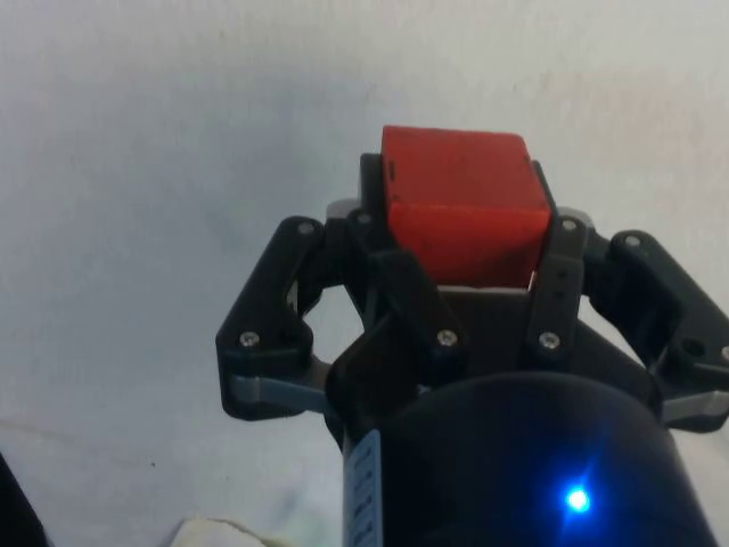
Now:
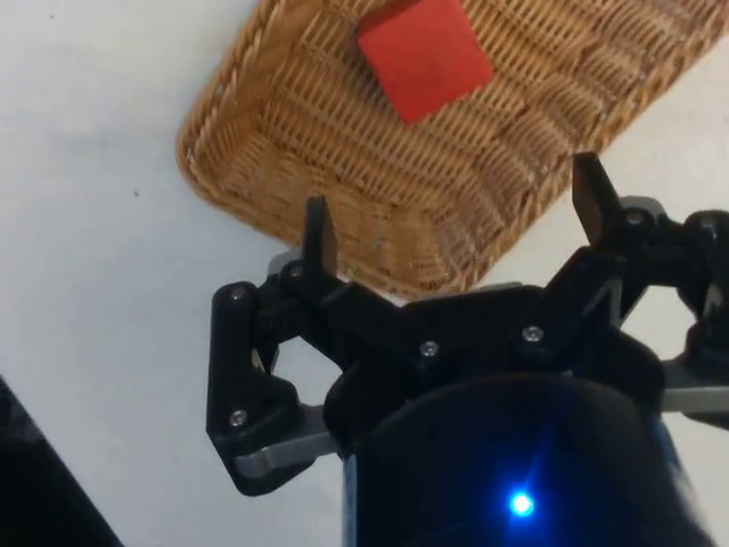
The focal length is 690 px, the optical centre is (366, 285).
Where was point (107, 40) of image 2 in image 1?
out of view
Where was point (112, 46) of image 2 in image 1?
out of view
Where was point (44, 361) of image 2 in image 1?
out of view
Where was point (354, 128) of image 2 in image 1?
out of view
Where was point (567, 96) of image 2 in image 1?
out of view
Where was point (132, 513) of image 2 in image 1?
out of view
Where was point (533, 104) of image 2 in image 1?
out of view
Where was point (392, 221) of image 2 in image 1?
out of view
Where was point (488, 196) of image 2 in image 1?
out of view
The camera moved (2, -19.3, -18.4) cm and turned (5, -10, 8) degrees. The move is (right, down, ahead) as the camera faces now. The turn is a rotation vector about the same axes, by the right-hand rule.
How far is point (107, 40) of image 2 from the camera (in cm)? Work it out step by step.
Same point in image 1: out of view, so can't triangulate
Depth ≈ 39.2 cm
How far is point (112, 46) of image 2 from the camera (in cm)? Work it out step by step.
Same point in image 1: out of view, so can't triangulate
Depth ≈ 39.4 cm
